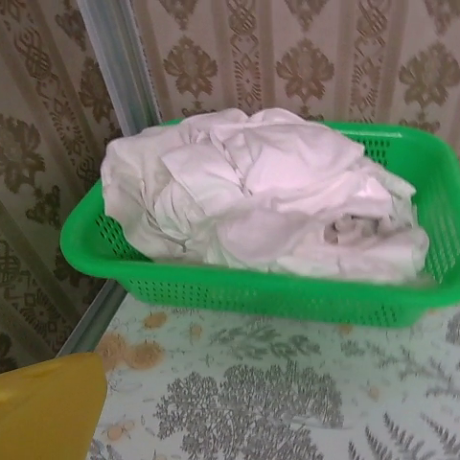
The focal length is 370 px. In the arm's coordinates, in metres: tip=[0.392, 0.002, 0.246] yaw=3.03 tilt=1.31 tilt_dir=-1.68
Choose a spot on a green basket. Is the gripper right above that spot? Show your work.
Green basket: pixel (452, 201)
Spot straight below the gripper: below the picture
Error right in the picture ≈ 0.159 m
Error up in the picture ≈ 0.240 m
Picture right, in the arm's axes = (cos(yaw), sin(yaw)) = (cos(3.03), sin(3.03)) = (-0.994, 0.111)
Picture up, in the arm's axes = (-sin(yaw), cos(yaw)) = (-0.111, -0.994)
Move = error right × picture right + error up × picture up = 0.159 × (-0.994, 0.111) + 0.240 × (-0.111, -0.994) = (-0.185, -0.221) m
New position = tip + move = (0.392, 0.002) + (-0.185, -0.221) = (0.207, -0.219) m
Distance to move = √((-0.185)² + (-0.221)²) = 0.288 m
Lined up (within 0.02 m)? 0.288 ≥ 0.02, so no
